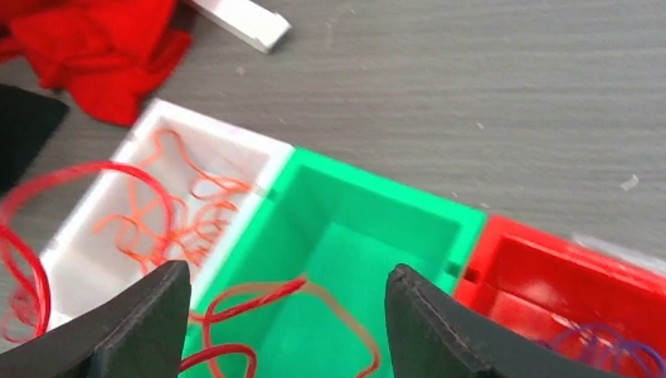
Question: Report the point-to-point distance between the point at (441, 222) and the point at (319, 180). (in centimetres)
Answer: 7.9

Question: Report the point-to-point distance between the point at (156, 219) and the point at (69, 130). (in centimetres)
Answer: 17.7

Question: Report the point-to-point distance between the point at (385, 271) and the point at (231, 280). (in centimetres)
Answer: 10.9

Question: From the camera, how far is the point at (69, 130)? (in centimetres)
Answer: 50.5

Question: What's the camera's distance to the point at (385, 271)? (in centimetres)
Answer: 36.0

